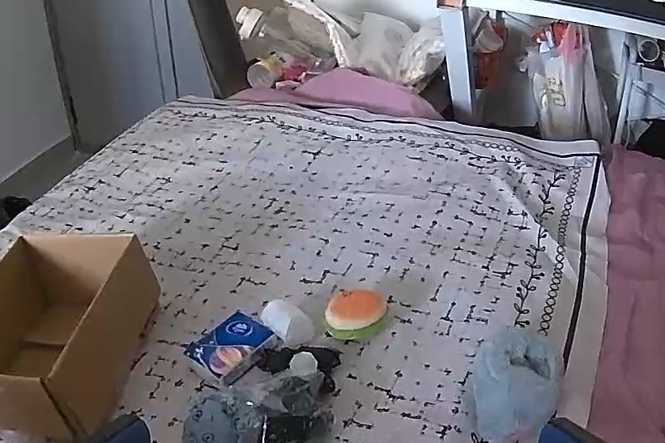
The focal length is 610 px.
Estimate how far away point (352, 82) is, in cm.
107.3
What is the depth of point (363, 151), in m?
0.873
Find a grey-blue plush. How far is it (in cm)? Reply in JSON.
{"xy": [215, 430], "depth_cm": 46.4}
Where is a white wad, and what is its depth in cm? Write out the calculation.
Location: (288, 321)
Endpoints: (269, 302), (307, 342)
Span in the image = √((307 − 269)² + (342 − 302)²) = 55 px
True span ≈ 5.1 cm
Distance = focal length × true span ÷ span in the image = 610 × 5.1 ÷ 55 = 56.6 cm
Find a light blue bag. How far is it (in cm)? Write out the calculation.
Location: (515, 389)
Endpoints: (469, 386), (560, 386)
Span in the image = 560 − 469 = 91 px
True span ≈ 7.4 cm
Distance = focal length × true span ÷ span in the image = 610 × 7.4 ÷ 91 = 49.6 cm
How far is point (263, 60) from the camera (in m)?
1.206
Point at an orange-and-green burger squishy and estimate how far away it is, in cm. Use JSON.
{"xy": [357, 313], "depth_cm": 55.4}
